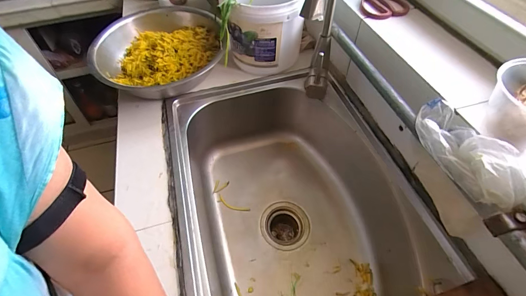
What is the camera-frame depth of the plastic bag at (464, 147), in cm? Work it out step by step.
Opposite edges: (415, 119), (525, 193)
Physical span parallel to the image plane ≈ 16.8 cm
Span in the image = √((525 - 415)² + (193 - 119)²) = 133 px
Focal length ≈ 300 px
Depth = focal length × physical span / span in the image = 300 × 16.8 / 133 = 37.9 cm
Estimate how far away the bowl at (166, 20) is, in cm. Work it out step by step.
Opposite edges: (86, 53), (222, 53)
Physical span parallel to the image plane ≈ 33.3 cm
Span in the image = 222 - 86 = 136 px
Depth = focal length × physical span / span in the image = 300 × 33.3 / 136 = 73.5 cm
